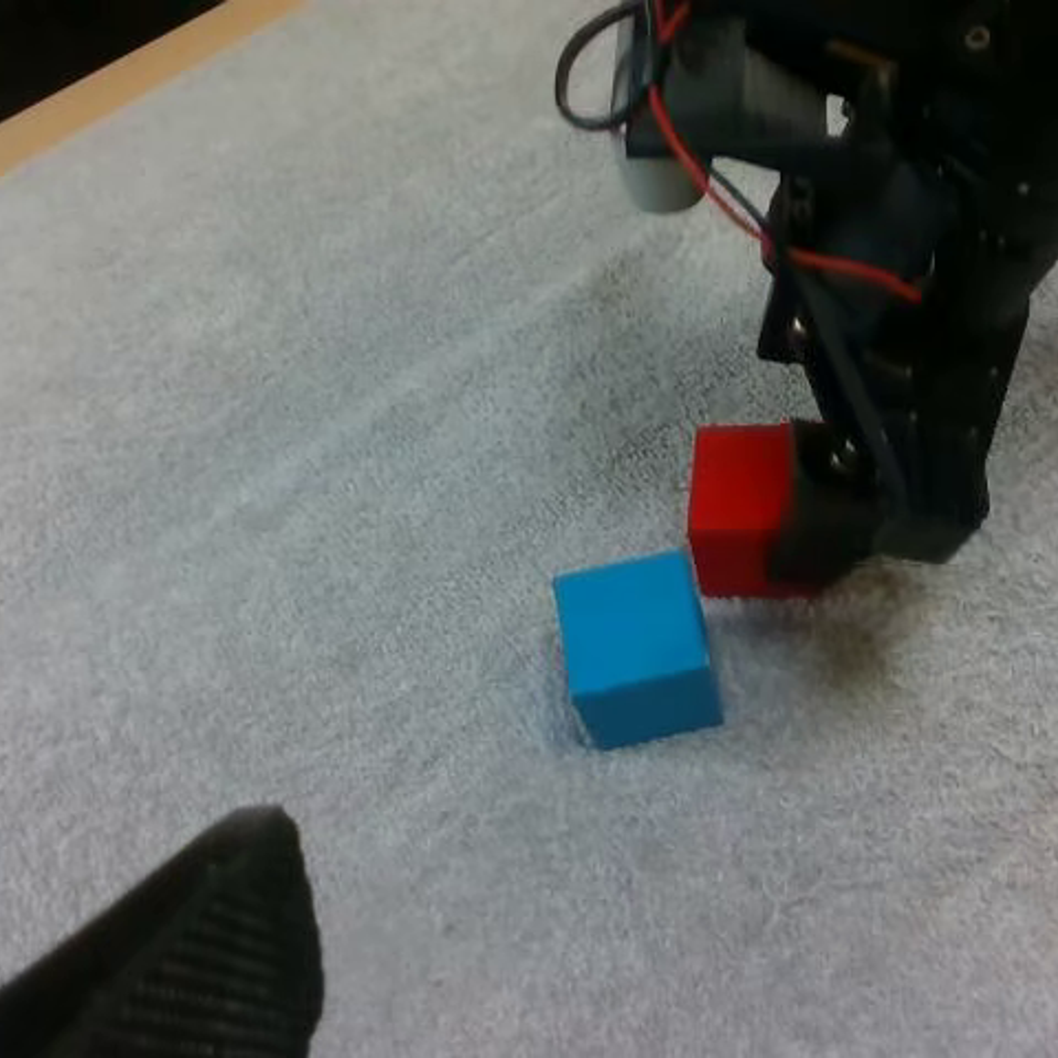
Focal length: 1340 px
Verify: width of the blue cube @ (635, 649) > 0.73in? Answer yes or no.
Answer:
yes
